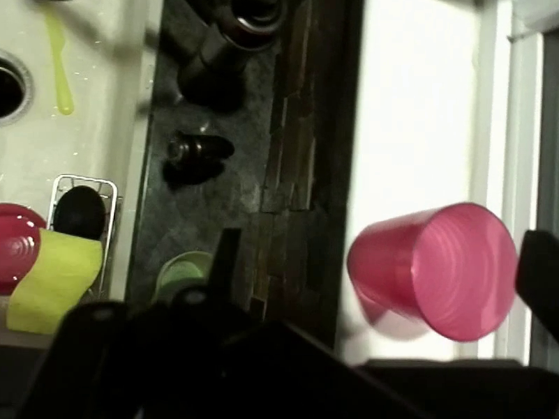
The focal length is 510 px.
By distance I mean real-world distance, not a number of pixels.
> How far is it from pixel (x=247, y=251) over to pixel (x=58, y=224)? Reply in plain English.
The Euclidean distance from pixel (x=247, y=251) to pixel (x=58, y=224) measures 22.5 centimeters.
> depth from camera for pixel (x=495, y=93)
Reply in plain English.
From the lens, pixel (x=495, y=93) is about 38.3 centimeters away.
> how far pixel (x=495, y=93) from pixel (x=266, y=261)
Reply in plain English.
Going straight from pixel (x=495, y=93) to pixel (x=266, y=261) covers 30.1 centimeters.
> What's the distance from my viewpoint to pixel (x=266, y=261)? Reply in plain English.
Along the camera's viewing axis, pixel (x=266, y=261) is 57.7 centimeters out.
> Does pixel (x=12, y=323) fall at a range of less than 90 centimeters from the camera? Write 1 for yes and 0 for no.
1
> What's the range from the camera to pixel (x=153, y=84)? Reply in plain English.
From the viewpoint of this photo, pixel (x=153, y=84) is 58.6 centimeters away.
> Is pixel (x=58, y=224) located more distant from the camera compared to pixel (x=83, y=166)? Write 1 for yes and 0 for no.
0
> How far is pixel (x=247, y=251) from me, looking through this camera? Reply in plain English.
The distance between the lens and pixel (x=247, y=251) is 61.7 centimeters.
